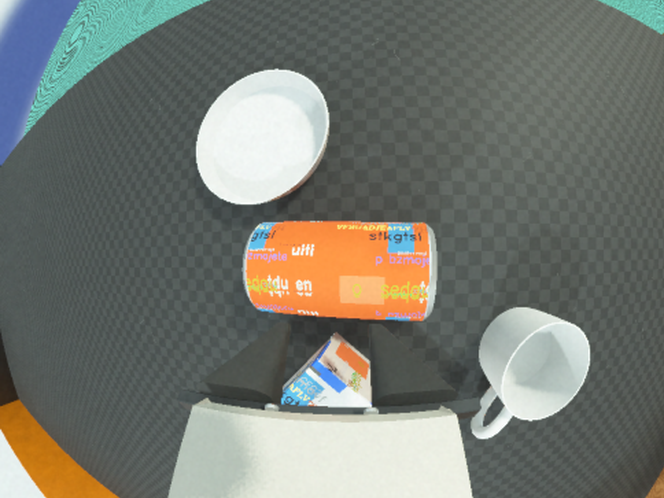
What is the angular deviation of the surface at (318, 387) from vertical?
90 degrees
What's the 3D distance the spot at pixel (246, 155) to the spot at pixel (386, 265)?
17.0 cm
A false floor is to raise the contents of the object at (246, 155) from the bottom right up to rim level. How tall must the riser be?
2.0 cm
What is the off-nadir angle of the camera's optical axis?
12 degrees
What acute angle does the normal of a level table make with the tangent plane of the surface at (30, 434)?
0 degrees
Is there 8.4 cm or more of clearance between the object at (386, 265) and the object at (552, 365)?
No
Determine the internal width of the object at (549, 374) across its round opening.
7.3 cm
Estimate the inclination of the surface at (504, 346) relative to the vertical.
1 degree
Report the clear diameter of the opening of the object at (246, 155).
12.5 cm
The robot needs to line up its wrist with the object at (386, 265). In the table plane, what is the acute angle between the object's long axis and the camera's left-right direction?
1 degree
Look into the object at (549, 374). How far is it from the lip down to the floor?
5.6 cm
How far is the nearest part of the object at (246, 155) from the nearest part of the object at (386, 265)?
2.0 cm
